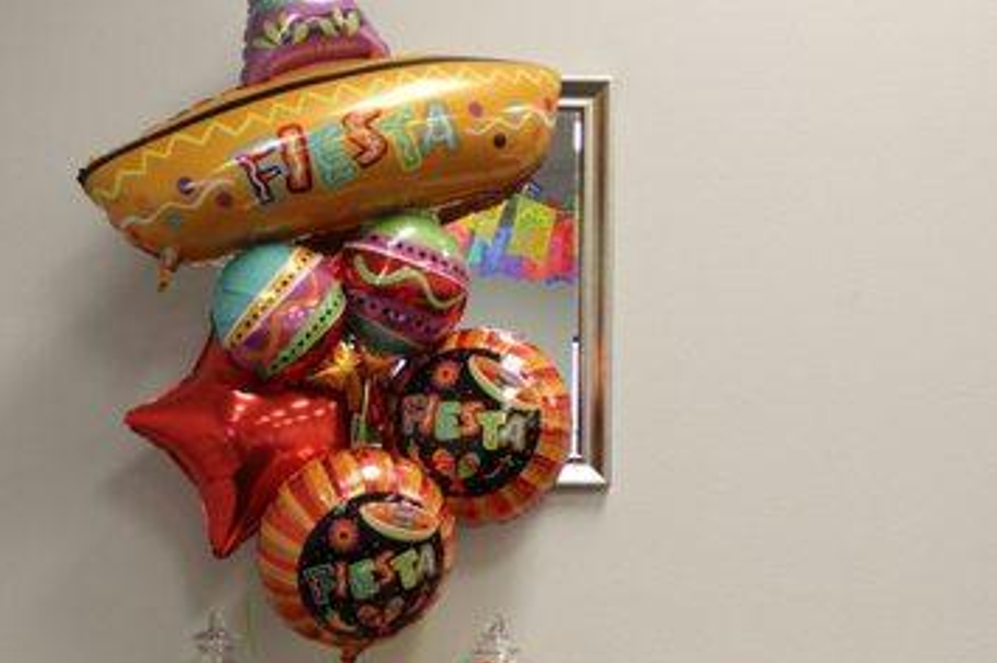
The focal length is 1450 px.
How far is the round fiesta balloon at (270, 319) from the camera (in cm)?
204.5
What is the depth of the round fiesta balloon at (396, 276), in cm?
208.0
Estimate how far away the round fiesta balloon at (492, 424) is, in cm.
220.3
